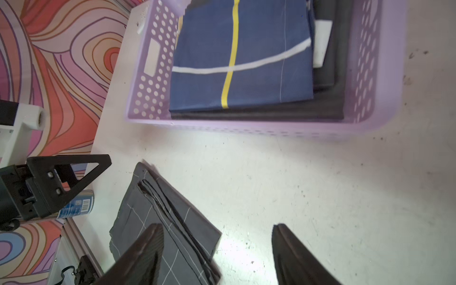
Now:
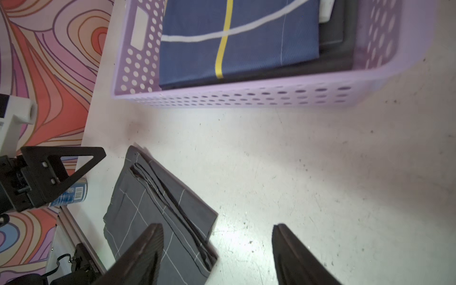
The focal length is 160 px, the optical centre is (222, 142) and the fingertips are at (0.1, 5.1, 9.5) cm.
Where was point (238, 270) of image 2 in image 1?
out of view
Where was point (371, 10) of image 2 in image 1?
[358, 60]
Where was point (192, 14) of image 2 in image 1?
[201, 49]
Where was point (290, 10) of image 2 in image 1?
[288, 55]
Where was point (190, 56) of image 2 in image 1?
[198, 87]
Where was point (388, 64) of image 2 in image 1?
[367, 120]
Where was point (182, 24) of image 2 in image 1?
[191, 57]
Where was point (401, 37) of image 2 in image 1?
[376, 98]
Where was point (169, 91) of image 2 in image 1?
[180, 121]
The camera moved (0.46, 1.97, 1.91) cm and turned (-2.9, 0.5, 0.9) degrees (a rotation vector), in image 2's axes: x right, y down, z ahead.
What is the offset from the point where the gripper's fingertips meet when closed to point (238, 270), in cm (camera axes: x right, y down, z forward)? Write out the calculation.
In image 1: out of view, so can't triangulate
Estimated depth ≈ 19.4 cm
Right of the camera ≈ 2.1 cm
Down from the camera ≈ 14.5 cm
From the fingertips = (right, down, depth) - fingertips = (2.1, 14.5, 19.4) - (0.1, 5.1, 9.5) = (2.0, 9.4, 9.9) cm
Between the fingers? no
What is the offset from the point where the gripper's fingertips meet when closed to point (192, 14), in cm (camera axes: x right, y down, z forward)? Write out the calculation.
In image 1: (201, 49)
Lens distortion: small
With the camera's turn undone = (201, 49) rotated by (2.9, -0.5, -0.9) degrees = (197, 38)
Shift in y = 38 - 14 = 24 px
Pixels from centre = 38 - 142 = -104 px
Depth = (focal length * move down - pixels from centre * move ahead) / shift = (160 * 1.97 - (-104) * 1.91) / 24 = (315.2 - (-198.64)) / 24 = 513.84 / 24 = 21.4 cm
Right of the camera ≈ -3.9 cm
Down from the camera ≈ -15.9 cm
From the fingertips = (right, down, depth) - fingertips = (-3.9, -15.9, 21.4) - (0.1, 5.1, 9.5) = (-4.0, -21.0, 11.9) cm
Between the fingers? no
